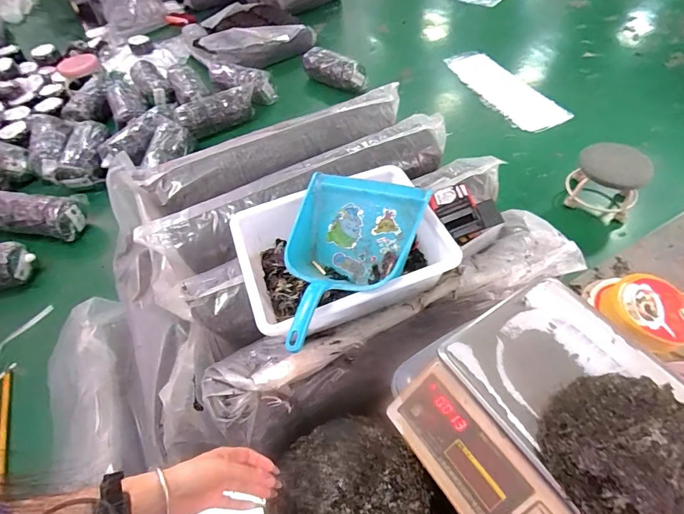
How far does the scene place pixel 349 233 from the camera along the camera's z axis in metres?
0.729

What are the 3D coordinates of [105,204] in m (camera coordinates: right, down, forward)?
(-1.246, -0.279, 2.078)

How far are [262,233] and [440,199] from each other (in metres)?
0.360

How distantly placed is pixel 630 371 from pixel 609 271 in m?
0.491

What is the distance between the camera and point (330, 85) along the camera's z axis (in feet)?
8.120

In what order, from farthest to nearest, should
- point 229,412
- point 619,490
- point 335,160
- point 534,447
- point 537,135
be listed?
point 537,135, point 335,160, point 229,412, point 534,447, point 619,490

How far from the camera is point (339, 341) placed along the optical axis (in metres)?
0.684

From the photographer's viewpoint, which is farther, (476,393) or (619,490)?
(476,393)

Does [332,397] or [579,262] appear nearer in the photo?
[332,397]

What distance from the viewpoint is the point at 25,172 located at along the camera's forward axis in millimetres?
2195

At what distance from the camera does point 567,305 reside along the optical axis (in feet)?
1.865

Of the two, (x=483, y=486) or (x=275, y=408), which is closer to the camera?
(x=483, y=486)

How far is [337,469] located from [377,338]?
21.7 cm

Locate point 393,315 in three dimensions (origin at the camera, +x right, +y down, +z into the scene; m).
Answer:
(0.093, 0.105, 0.709)

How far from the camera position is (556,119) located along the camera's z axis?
2.211 metres

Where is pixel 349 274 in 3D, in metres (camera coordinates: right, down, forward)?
(0.013, 0.032, 0.715)

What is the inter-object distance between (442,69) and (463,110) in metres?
0.425

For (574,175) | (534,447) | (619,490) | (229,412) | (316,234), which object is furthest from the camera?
(574,175)

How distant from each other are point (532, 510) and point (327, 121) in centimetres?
93.0

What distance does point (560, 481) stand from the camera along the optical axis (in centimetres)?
44.0

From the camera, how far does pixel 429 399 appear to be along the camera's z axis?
1.838ft

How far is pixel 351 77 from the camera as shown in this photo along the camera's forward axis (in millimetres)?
2374

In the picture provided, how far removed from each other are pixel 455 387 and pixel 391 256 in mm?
244
